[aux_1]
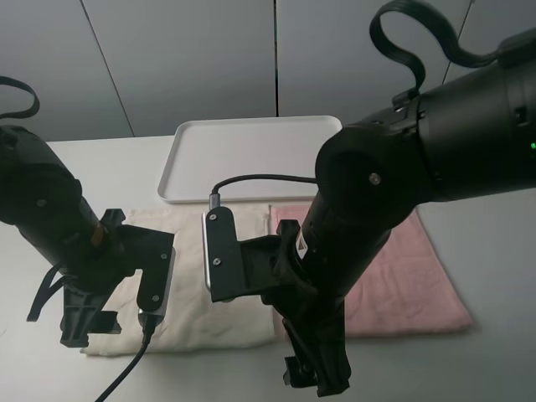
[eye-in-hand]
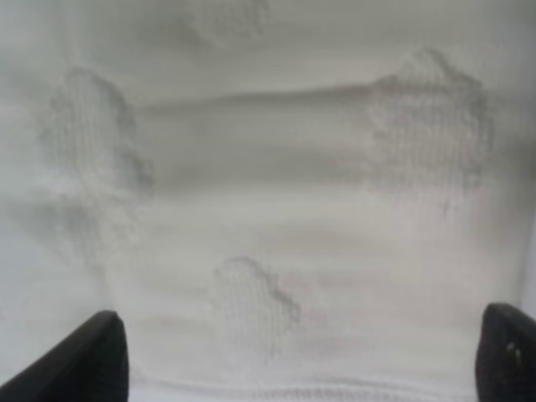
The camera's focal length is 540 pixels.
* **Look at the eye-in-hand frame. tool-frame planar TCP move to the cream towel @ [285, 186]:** 0.002 m to the left; 0.024 m up.
